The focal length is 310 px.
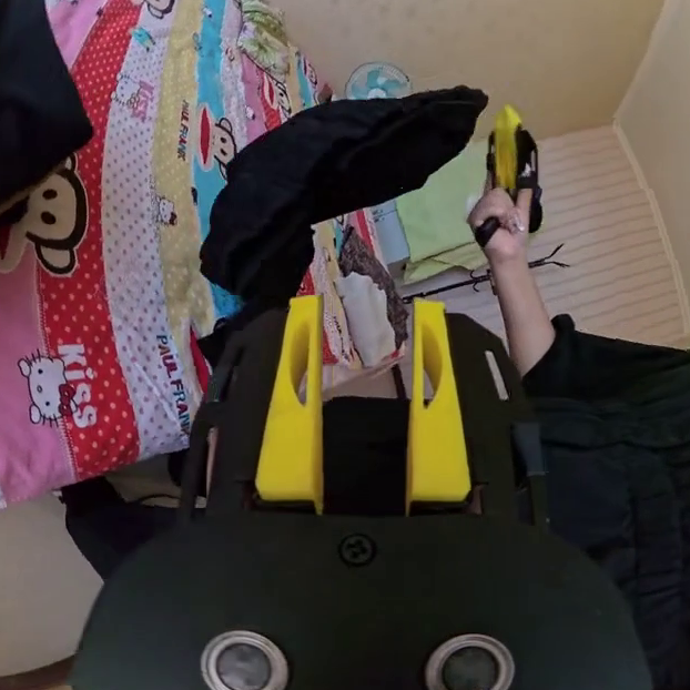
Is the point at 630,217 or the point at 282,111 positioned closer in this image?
the point at 282,111

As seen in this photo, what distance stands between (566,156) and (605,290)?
4.831 feet

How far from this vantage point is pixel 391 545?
5.2 cm

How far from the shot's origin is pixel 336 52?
1338 millimetres

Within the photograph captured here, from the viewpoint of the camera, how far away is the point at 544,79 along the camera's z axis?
1.551 meters

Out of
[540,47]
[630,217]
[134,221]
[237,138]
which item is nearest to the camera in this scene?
[134,221]

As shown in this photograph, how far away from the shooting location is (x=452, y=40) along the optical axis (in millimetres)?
1268

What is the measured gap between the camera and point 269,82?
0.989 metres

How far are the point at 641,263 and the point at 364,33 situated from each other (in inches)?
128.90

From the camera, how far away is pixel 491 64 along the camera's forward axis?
1.461 metres

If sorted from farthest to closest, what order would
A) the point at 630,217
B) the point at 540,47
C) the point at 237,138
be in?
1. the point at 630,217
2. the point at 540,47
3. the point at 237,138

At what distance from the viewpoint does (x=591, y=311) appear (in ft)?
8.230

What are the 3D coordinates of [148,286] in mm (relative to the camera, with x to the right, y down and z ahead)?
(-356, -94, 495)

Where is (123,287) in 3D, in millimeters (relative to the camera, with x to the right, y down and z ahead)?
(-377, -85, 451)

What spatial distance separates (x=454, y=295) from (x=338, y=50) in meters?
2.352

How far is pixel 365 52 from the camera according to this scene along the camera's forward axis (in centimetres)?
136.4

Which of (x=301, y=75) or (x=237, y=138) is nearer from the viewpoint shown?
(x=237, y=138)

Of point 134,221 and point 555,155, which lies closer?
point 134,221

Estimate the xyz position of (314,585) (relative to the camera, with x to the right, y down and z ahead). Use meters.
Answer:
(-0.006, 0.043, 0.047)

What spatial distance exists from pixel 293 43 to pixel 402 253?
6.042 ft

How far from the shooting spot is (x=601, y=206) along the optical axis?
229.7cm

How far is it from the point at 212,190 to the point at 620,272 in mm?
3527

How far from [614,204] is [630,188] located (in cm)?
32.8
